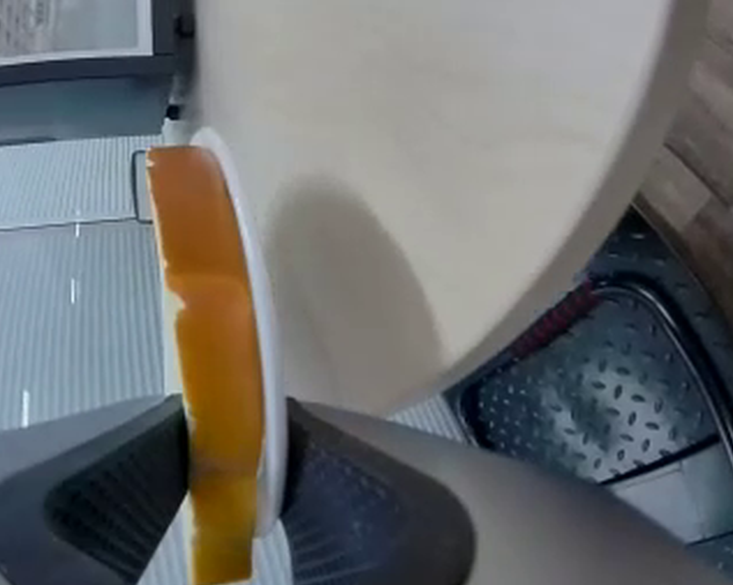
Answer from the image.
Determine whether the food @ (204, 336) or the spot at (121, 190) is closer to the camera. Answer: food @ (204, 336)
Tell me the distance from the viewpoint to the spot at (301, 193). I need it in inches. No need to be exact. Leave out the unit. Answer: 6
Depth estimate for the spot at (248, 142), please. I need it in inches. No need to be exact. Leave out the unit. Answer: 8
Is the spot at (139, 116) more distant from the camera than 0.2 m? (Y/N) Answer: Y.
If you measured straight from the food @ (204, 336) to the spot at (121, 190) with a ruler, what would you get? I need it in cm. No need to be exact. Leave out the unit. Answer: 110
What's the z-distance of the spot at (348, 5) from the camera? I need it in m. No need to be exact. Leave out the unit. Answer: 0.10
